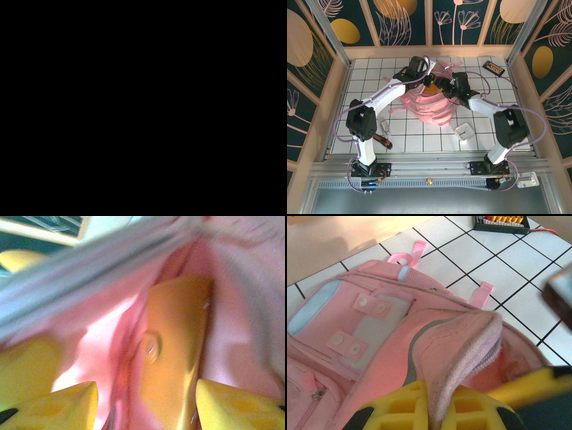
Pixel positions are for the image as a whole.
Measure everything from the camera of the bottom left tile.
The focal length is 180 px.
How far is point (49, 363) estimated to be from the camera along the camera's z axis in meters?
0.088

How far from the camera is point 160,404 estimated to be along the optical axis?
10.9cm

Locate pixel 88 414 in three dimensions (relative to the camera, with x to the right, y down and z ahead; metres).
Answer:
(-0.024, 0.040, 0.079)

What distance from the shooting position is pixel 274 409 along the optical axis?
6.0 centimetres

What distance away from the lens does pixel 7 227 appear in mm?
437

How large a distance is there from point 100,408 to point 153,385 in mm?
53

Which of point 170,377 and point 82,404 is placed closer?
point 82,404

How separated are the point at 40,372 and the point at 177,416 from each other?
0.254 ft

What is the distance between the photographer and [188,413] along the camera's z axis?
0.098 metres

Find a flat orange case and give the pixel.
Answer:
(178, 350)

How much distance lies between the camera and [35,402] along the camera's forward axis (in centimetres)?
6.8

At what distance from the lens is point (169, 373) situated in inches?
4.11

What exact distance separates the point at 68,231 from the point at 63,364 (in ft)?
1.605

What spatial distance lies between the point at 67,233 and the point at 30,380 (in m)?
0.506

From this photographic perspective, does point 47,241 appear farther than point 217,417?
Yes

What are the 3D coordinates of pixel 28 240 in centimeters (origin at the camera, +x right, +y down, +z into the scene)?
(-31.7, -23.4, 48.6)

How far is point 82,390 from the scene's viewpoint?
78mm

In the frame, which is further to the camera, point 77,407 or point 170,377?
point 170,377
